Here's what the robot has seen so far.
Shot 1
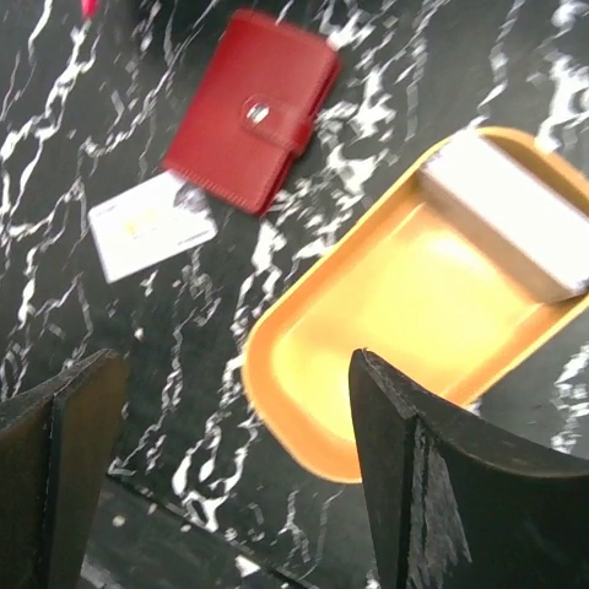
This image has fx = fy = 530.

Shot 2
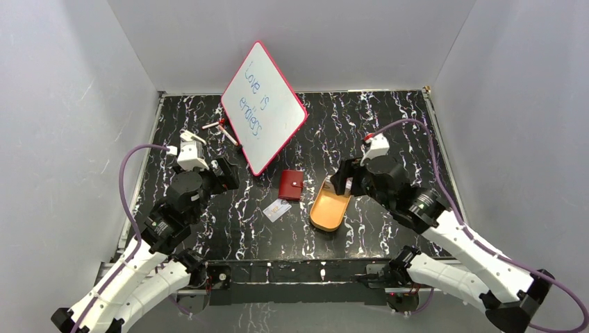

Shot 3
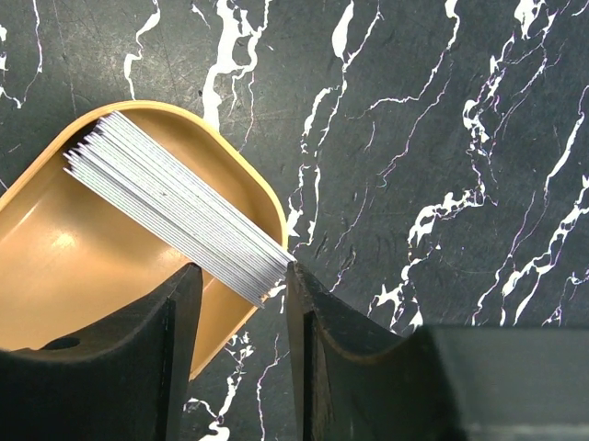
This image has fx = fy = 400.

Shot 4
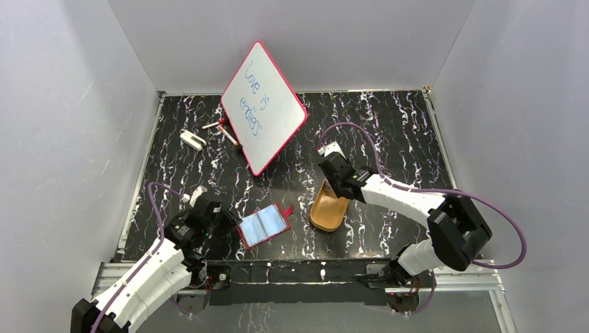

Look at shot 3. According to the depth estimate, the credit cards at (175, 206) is 13.2 cm from the camera.
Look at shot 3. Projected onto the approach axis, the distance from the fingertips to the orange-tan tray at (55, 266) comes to 1.7 cm.
